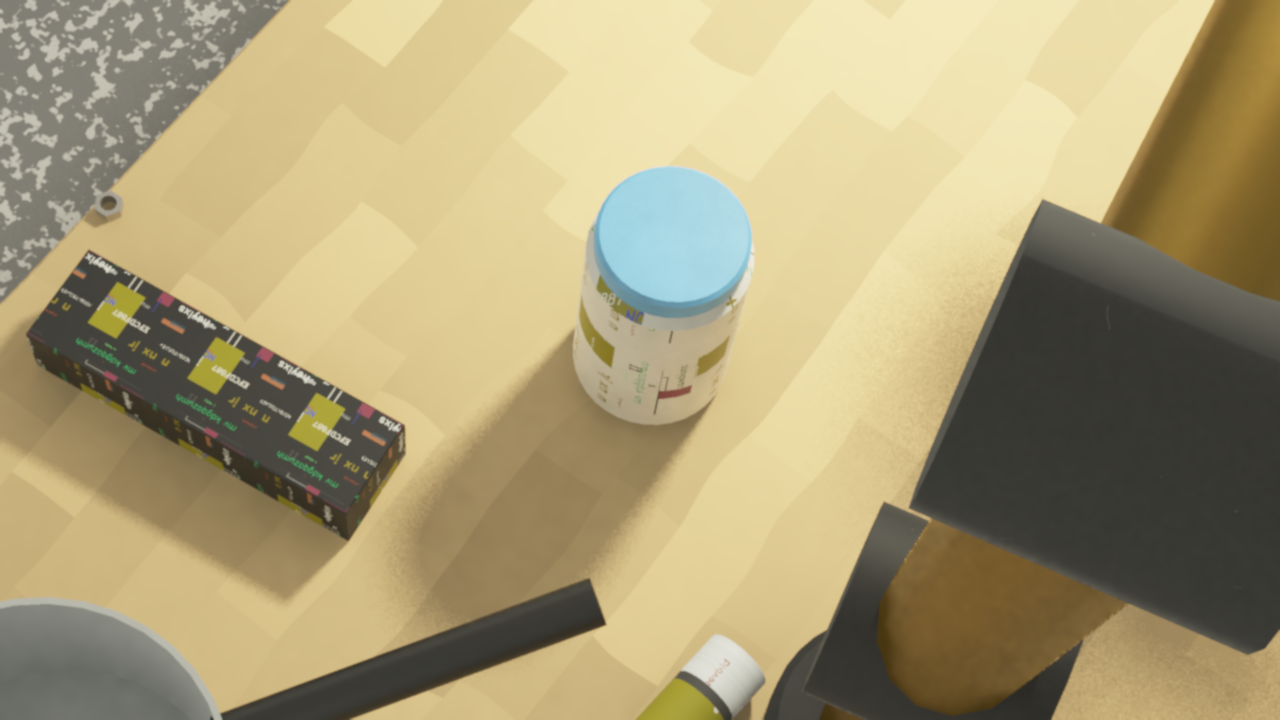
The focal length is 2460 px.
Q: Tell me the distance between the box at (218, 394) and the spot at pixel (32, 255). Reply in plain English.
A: Somewhere around 88 cm.
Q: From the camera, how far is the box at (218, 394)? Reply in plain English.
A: Estimated at 116 cm.
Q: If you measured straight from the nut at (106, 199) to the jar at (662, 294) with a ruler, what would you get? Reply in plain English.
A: Approximately 32 cm.
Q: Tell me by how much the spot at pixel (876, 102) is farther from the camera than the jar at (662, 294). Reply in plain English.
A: 21 cm behind.
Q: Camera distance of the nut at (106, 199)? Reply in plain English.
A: Approximately 124 cm.
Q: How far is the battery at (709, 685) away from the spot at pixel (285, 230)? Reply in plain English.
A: About 32 cm apart.
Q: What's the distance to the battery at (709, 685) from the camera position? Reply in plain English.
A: It's 113 cm away.
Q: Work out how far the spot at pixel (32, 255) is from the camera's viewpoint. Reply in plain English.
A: I'd say 198 cm.
